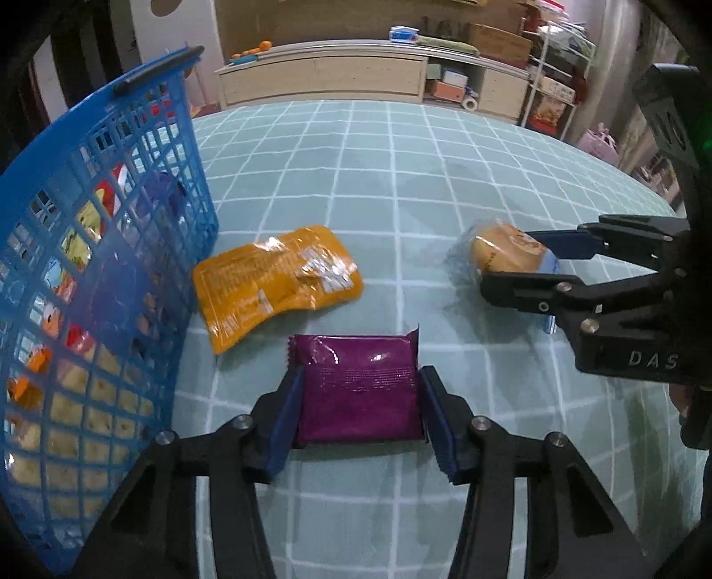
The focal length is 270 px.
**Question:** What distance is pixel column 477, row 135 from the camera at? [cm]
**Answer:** 22.8

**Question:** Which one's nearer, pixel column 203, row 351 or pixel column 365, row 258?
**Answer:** pixel column 203, row 351

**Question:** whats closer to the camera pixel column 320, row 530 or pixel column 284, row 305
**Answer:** pixel column 320, row 530

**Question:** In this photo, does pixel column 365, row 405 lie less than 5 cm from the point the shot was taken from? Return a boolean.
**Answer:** False

